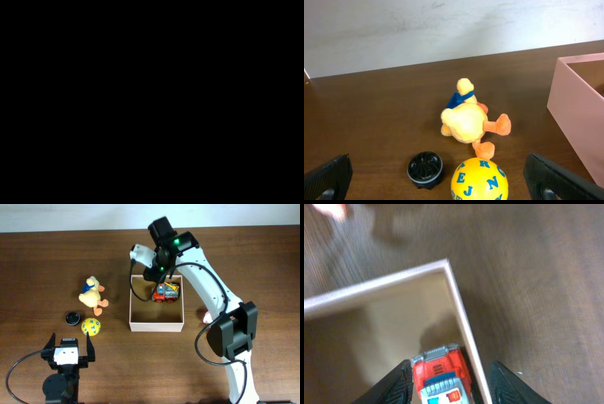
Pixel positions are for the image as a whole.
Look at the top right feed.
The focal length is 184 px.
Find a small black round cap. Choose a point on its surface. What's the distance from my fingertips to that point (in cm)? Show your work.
Where the fingertips would meet: pixel (437, 163), depth ≈ 9.5 cm
Small black round cap: pixel (425, 167), depth ≈ 26.2 cm
Forward = object depth - fingertip depth = 26.2 - 9.5 = 16.7 cm
Right of the fingertips ≈ -1.9 cm
Down from the fingertips ≈ 6.4 cm
Straight-line distance = sqrt(forward^2 + right^2 + down^2) = sqrt(16.7^2 + (-1.9)^2 + 6.4^2) = 18.0 cm
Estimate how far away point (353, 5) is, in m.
0.54
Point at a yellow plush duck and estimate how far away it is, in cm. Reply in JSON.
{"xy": [467, 119], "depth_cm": 28.7}
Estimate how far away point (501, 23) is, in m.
0.55
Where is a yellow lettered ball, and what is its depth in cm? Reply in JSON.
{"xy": [479, 180], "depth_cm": 20.6}
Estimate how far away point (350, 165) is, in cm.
9.6
